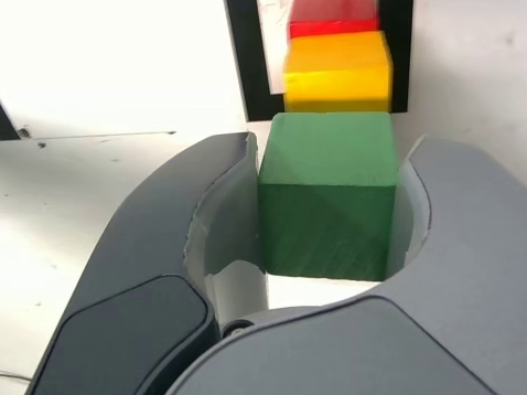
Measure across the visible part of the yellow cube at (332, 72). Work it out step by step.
Actual size ≈ 3.9 cm
Endpoints: (284, 73), (390, 71)
Size in pixels = √((390 − 284)² + (73 − 71)²) = 106 px
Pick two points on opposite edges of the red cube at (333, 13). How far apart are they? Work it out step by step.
Actual size ≈ 4.1 cm
Endpoints: (288, 18), (376, 10)
Size in pixels = √((376 − 288)² + (18 − 10)²) = 88 px
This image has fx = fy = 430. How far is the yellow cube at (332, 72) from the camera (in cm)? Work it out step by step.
Distance from the camera = focal length × actual size ÷ size in pixels = 430 × 3.9 ÷ 106 = 15.8 cm
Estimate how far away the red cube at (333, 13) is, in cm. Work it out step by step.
Distance from the camera = focal length × actual size ÷ size in pixels = 430 × 4.1 ÷ 88 = 20.0 cm
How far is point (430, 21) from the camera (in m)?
0.221
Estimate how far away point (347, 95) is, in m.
0.165
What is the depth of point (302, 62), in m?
0.172
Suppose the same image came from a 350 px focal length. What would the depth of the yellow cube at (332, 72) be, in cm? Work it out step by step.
Distance from the camera = focal length × actual size ÷ size in pixels = 350 × 3.9 ÷ 106 = 12.9 cm
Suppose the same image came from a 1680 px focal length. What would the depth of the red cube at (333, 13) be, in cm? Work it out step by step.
Distance from the camera = focal length × actual size ÷ size in pixels = 1680 × 4.1 ÷ 88 = 78.3 cm
